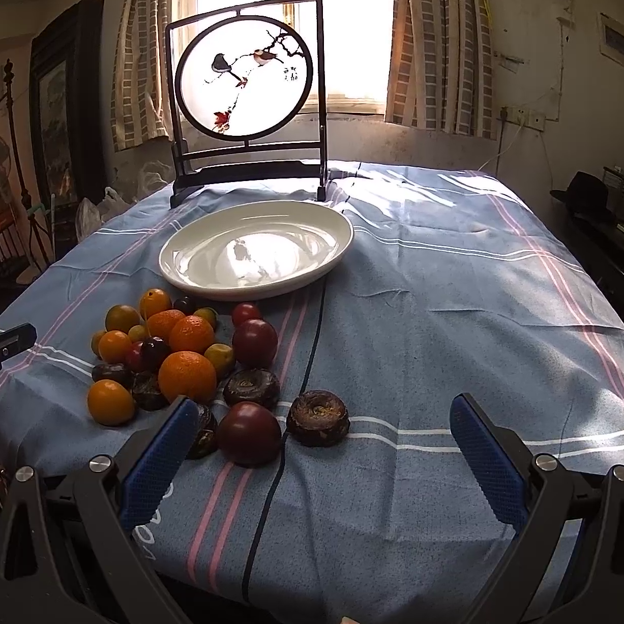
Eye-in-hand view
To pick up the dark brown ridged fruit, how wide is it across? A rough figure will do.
2 centimetres

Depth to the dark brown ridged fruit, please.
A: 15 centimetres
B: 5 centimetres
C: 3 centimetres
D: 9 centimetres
D

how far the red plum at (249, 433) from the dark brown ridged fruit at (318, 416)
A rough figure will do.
2 centimetres

